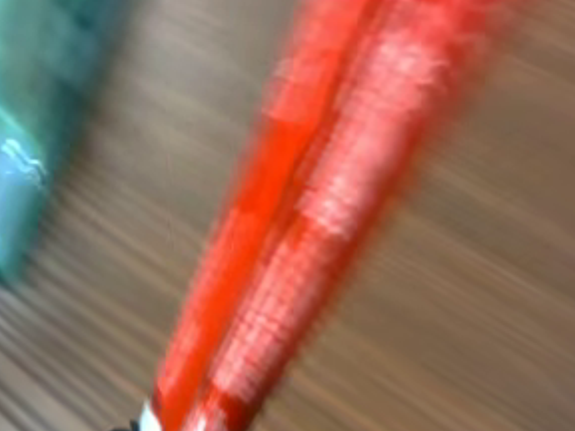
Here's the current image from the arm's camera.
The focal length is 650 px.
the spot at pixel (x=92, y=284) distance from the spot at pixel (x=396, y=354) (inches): 4.8
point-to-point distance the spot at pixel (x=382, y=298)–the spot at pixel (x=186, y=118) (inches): 4.0
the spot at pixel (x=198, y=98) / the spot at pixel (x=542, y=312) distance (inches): 5.7
